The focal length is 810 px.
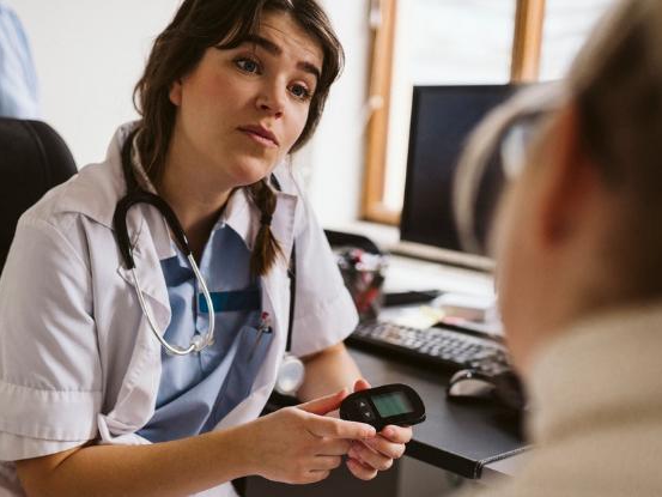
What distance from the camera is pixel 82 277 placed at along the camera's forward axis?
1.04 metres

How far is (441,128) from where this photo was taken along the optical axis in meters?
1.63

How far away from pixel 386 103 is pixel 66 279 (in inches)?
73.4

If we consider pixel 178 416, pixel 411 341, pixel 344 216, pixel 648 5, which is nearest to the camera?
pixel 648 5

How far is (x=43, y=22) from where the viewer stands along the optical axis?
7.04ft

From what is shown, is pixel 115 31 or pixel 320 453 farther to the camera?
pixel 115 31

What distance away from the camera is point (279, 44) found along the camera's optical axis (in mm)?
1134

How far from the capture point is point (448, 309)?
1.72 metres

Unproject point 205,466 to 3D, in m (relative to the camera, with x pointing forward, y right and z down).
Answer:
(0.99, -0.15, 0.26)

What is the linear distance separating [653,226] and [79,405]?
0.85 m

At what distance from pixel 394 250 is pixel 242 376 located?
3.36 ft

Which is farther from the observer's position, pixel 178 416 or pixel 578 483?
pixel 178 416

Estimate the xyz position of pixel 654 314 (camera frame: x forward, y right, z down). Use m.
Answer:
(0.32, 0.13, 0.03)

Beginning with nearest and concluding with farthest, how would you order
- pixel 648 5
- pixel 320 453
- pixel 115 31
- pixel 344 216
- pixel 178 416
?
pixel 648 5
pixel 320 453
pixel 178 416
pixel 115 31
pixel 344 216

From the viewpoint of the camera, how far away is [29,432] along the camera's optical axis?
99 centimetres

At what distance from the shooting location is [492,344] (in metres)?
1.40

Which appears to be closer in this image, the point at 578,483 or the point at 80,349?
the point at 578,483

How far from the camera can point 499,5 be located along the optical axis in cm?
239

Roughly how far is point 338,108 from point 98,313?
1.76m

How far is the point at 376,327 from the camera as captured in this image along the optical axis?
1.50 metres

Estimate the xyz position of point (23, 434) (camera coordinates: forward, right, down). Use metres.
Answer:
(0.99, -0.37, 0.22)

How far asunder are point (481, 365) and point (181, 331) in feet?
1.54

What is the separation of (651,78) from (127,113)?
221 cm
